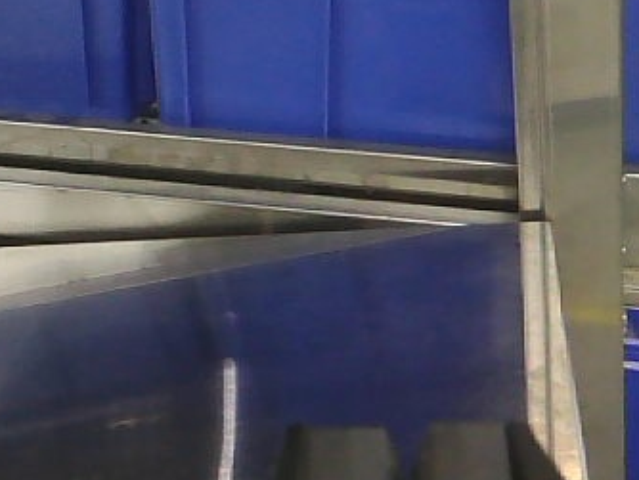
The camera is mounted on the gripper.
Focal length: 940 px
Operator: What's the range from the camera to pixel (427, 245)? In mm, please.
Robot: 550 mm
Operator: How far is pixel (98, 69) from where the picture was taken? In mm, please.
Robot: 720 mm
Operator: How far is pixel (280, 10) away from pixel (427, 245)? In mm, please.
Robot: 185 mm
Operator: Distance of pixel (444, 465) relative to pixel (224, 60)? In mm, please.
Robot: 559 mm
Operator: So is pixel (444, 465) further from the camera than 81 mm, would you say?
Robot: yes
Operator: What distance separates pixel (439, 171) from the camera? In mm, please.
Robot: 598 mm
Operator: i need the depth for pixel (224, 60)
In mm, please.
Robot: 637 mm
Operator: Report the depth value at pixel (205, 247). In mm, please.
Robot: 589 mm
